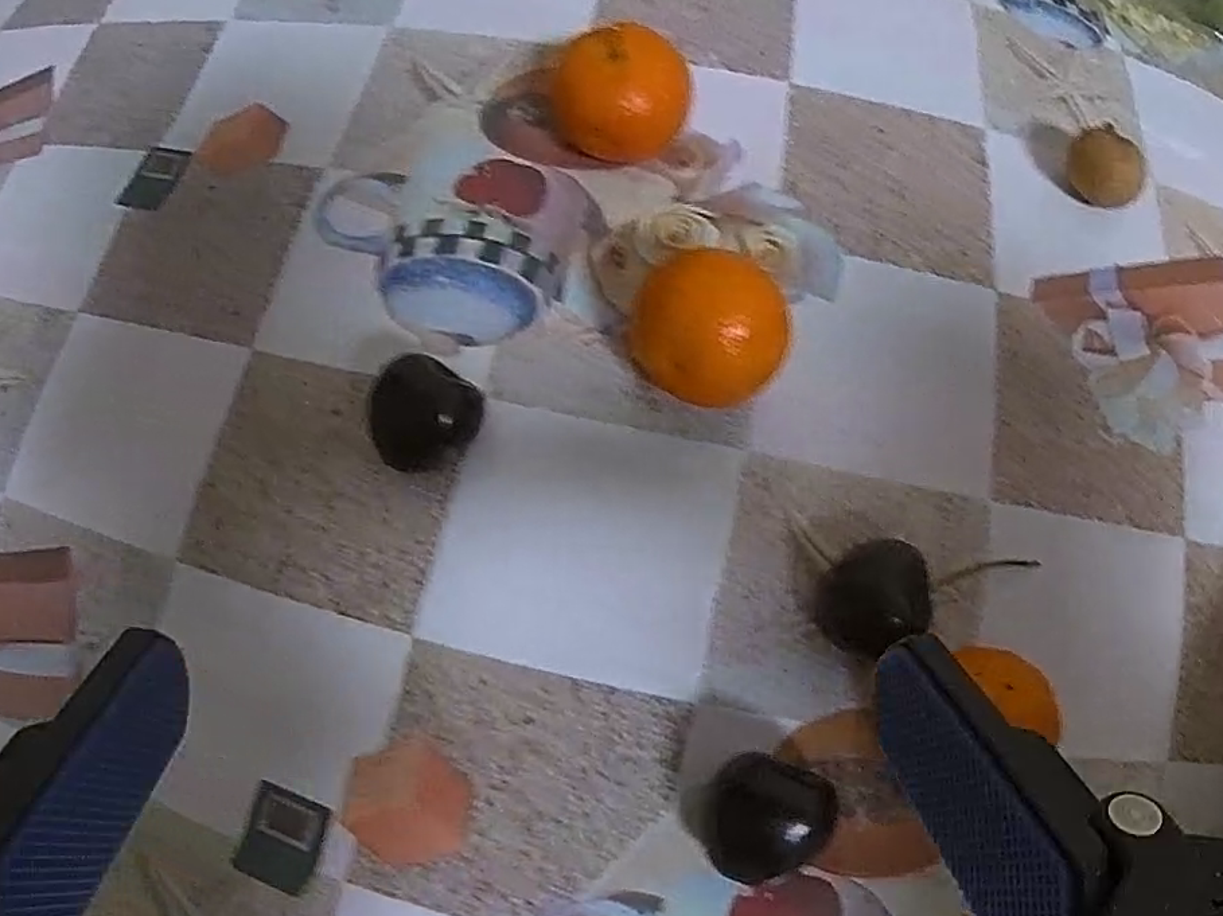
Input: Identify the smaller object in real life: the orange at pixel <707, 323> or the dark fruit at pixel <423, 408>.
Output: the dark fruit
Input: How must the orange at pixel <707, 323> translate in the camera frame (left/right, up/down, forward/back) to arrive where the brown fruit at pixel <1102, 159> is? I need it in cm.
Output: 13.4 cm to the right / 5.5 cm up / 2.0 cm forward
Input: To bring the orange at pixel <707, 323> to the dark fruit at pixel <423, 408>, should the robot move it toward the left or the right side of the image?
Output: left
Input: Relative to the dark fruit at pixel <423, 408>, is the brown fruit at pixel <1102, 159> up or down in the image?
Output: up
